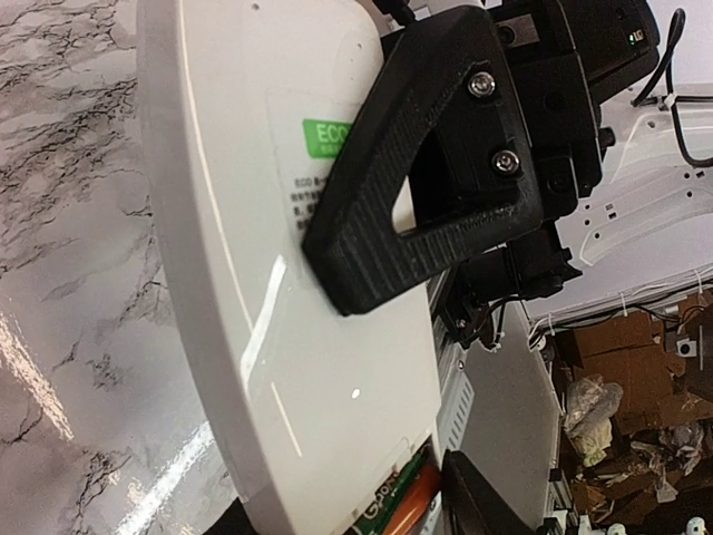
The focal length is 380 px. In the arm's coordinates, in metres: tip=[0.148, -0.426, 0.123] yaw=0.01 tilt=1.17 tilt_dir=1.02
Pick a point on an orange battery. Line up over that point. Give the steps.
Orange battery: pixel (411, 497)
Where the gripper would land: (367, 470)
Offset right in the image ≈ -0.004 m
Offset up in the image ≈ -0.007 m
Image right, in the arm's axes = (cos(yaw), sin(yaw)) = (cos(0.01), sin(0.01)) = (1.000, 0.010)
Image up, in the arm's axes = (-sin(yaw), cos(yaw)) = (-0.010, 1.000)
Move = offset right * image right + offset up * image up = -0.004 * (1.000, 0.010) + (-0.007) * (-0.010, 1.000) = (-0.004, -0.007) m
Goal = tip + move = (0.148, -0.426) + (-0.004, -0.007) = (0.144, -0.433) m
Length of the move = sqrt((-0.004)^2 + (-0.007)^2) = 0.008 m
Lined up already (within 0.02 m)? 0.008 < 0.02, so yes
